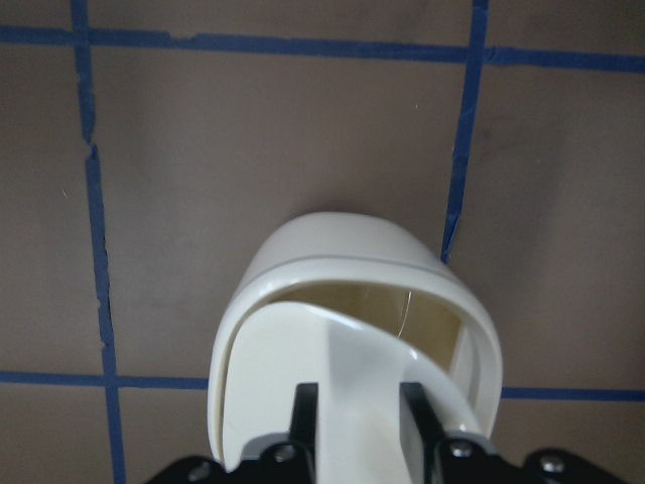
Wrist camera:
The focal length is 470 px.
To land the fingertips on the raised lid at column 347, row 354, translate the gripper 4 millimetres to the left, 16 millimetres up and 13 millimetres forward.
